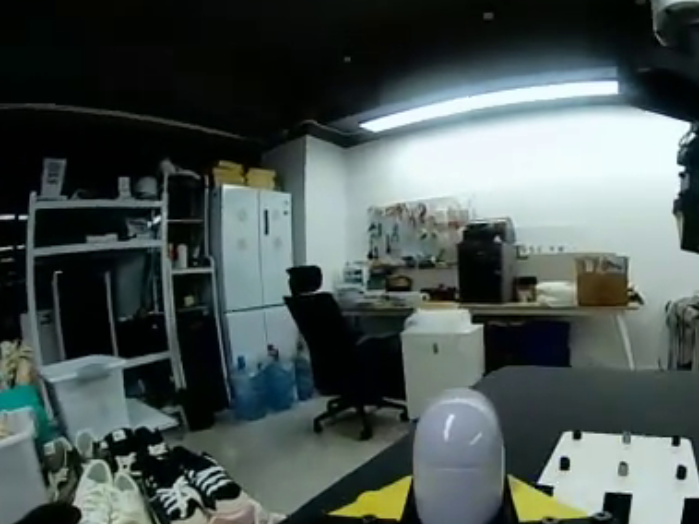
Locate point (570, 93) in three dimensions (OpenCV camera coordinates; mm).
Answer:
(1594, -1425, 2516)

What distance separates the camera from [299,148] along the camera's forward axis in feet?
13.109

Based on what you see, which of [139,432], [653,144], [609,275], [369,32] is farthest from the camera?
[369,32]

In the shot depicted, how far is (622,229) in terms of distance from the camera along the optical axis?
249.7 cm

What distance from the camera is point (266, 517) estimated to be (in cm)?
53.4

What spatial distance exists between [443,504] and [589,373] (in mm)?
729

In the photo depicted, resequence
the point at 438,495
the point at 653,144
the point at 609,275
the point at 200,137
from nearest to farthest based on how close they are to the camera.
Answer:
the point at 438,495 < the point at 609,275 < the point at 653,144 < the point at 200,137

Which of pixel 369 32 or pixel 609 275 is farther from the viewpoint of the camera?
pixel 369 32

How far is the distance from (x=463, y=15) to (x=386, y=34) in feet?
2.372

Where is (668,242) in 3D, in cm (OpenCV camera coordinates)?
(237.1, -26.3, 224.5)

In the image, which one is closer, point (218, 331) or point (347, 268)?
point (218, 331)

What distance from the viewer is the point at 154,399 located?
2.681 m

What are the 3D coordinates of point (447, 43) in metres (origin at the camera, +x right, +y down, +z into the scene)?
(0.722, -2.047, 3.121)

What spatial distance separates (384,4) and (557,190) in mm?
2193

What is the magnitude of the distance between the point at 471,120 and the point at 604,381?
3351mm

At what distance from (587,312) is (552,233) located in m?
0.936

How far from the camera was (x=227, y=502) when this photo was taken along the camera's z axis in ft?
2.095

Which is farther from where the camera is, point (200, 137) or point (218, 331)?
point (200, 137)

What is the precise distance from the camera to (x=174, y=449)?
2.708 feet

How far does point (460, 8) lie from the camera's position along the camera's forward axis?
2713 mm

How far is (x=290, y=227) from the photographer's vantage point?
12.548ft

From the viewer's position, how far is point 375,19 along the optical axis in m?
2.995

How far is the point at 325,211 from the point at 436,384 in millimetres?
2337
